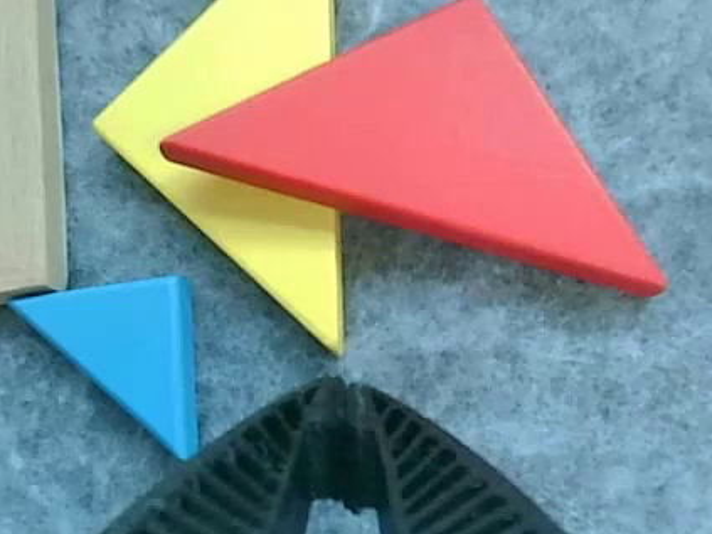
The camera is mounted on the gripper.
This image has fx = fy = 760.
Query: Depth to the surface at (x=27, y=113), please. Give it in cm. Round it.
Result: About 15 cm from the camera.
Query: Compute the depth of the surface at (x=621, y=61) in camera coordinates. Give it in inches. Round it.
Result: The camera is 6 in from the surface at (x=621, y=61).
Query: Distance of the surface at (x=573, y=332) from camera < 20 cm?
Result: yes
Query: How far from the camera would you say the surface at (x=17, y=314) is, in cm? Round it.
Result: It's 15 cm away.
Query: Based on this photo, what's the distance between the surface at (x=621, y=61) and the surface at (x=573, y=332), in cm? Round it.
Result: Around 5 cm.
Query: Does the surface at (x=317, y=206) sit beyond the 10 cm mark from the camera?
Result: yes
